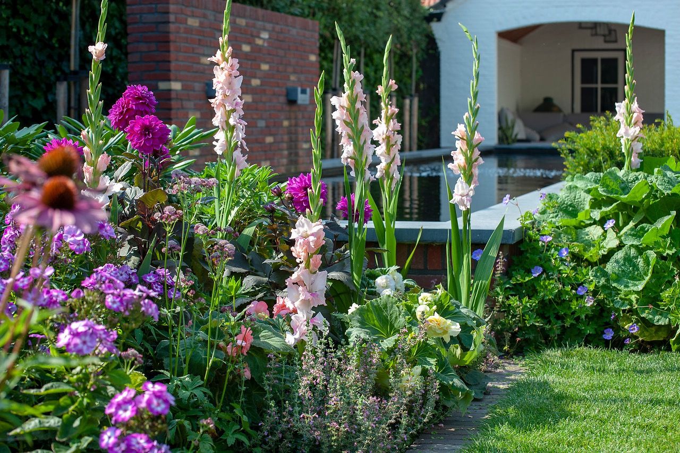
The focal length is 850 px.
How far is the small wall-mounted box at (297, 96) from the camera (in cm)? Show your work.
Opposite edges: (285, 95), (309, 95)
Physical size ≈ 30.9 cm
Size in pixels = 309 - 285 = 24 px
Distance = focal length * physical size / size in pixels = 850 * 30.9 / 24 = 1094.4 cm
